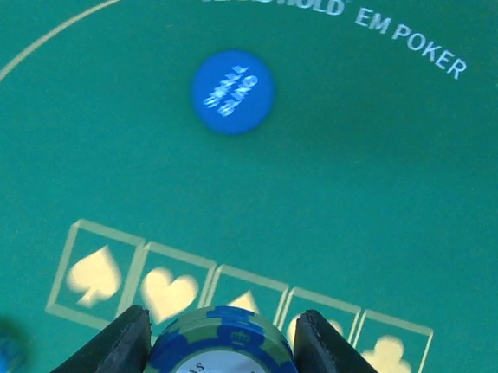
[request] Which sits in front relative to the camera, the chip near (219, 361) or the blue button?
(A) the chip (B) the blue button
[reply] A
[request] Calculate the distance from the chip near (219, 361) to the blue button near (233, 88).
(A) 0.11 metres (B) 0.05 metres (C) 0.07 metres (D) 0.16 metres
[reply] D
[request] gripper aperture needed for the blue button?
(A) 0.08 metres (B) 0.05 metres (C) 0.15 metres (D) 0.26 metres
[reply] B
